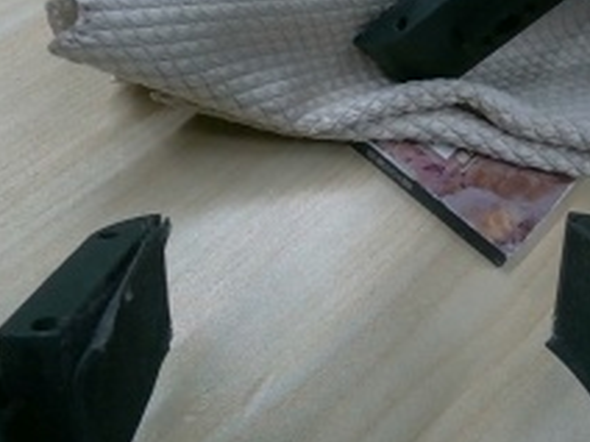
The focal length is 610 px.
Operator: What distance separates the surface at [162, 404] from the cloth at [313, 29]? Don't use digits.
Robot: Eight centimetres
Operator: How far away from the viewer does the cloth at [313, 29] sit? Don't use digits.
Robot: Twelve centimetres
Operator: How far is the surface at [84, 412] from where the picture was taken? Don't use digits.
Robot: Seven centimetres
